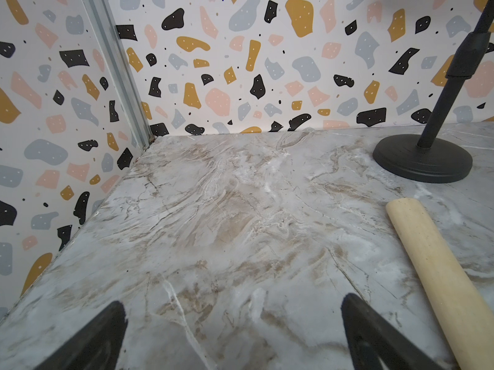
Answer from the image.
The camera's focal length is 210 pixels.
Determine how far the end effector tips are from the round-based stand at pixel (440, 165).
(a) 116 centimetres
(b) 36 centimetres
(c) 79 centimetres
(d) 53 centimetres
b
